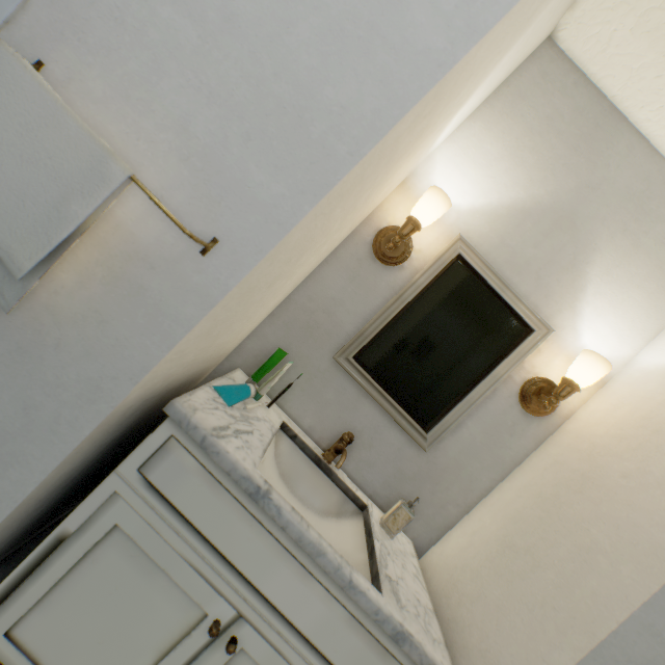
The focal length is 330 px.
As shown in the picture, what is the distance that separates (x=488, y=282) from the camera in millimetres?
1218

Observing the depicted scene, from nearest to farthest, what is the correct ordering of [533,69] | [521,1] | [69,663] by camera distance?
[521,1] < [69,663] < [533,69]

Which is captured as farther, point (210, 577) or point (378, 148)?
point (210, 577)

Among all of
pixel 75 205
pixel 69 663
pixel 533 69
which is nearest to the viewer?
pixel 75 205

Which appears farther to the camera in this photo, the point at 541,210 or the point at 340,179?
the point at 541,210

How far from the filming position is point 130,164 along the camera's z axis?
682 millimetres

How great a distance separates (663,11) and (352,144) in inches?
41.9

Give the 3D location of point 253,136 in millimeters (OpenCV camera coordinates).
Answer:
(-162, -398, 676)

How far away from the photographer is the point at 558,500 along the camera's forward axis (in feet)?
3.35

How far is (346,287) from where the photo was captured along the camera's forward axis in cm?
124

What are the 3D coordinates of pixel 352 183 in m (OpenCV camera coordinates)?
(0.05, -0.34, 0.76)

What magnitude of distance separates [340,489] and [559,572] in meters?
0.66

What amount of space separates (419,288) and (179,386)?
0.88m

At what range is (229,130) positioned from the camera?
68cm

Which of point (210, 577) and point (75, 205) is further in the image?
point (210, 577)

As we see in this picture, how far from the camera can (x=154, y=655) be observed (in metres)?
0.79

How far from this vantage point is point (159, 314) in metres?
0.69

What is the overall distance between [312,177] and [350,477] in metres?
1.06

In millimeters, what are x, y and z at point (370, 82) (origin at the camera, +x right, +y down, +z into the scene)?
(76, -503, 669)

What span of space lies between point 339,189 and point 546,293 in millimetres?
949

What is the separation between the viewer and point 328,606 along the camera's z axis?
77 cm

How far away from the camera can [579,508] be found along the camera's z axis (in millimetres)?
954

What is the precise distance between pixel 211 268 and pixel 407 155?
0.66 m
